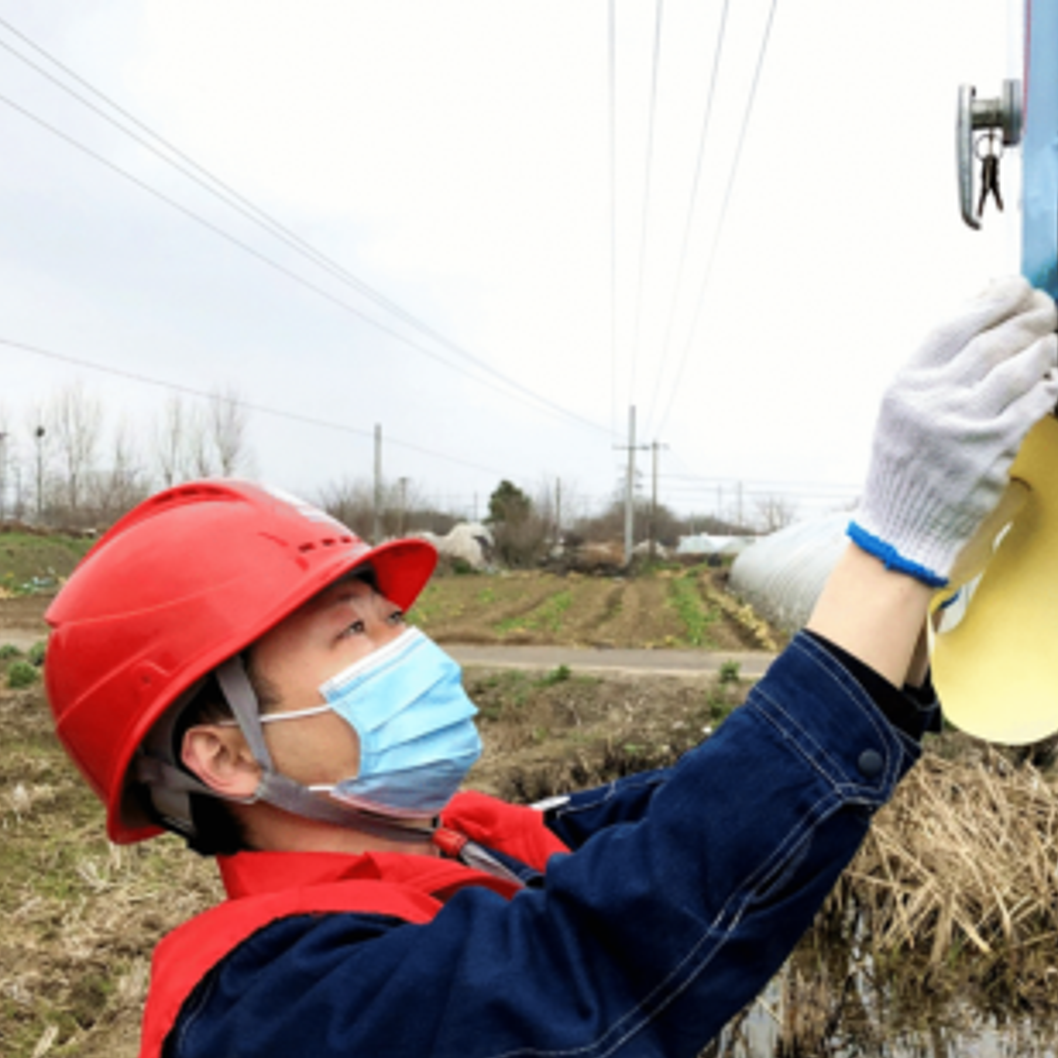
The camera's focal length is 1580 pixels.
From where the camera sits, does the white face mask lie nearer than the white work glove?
no

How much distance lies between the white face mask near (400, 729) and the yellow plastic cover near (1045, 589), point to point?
~49.2 cm

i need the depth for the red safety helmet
~113.2 cm

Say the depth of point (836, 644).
~91.9 cm

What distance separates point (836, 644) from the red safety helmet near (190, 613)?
~49.9 cm

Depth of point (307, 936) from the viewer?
~96.9 cm

